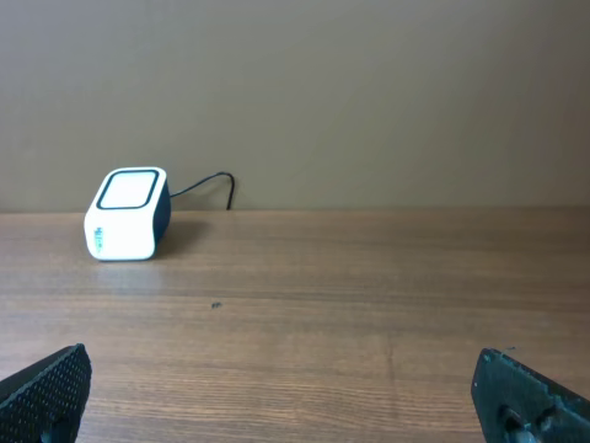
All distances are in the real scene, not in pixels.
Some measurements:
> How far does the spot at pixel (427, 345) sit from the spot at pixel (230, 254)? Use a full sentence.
The real-world distance between the spot at pixel (230, 254) and the spot at pixel (427, 345) is approximately 10.4 inches.
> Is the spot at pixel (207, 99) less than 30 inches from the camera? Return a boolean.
true
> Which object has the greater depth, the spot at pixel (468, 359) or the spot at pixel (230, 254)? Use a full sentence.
Out of the spot at pixel (468, 359) and the spot at pixel (230, 254), the one further from the camera is the spot at pixel (230, 254).
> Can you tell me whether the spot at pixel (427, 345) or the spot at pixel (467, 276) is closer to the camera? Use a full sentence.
Of the spot at pixel (427, 345) and the spot at pixel (467, 276), the one in front from the camera's view is the spot at pixel (427, 345).
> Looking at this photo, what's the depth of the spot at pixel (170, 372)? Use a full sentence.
The spot at pixel (170, 372) lies at roughly 13.3 inches from the camera.
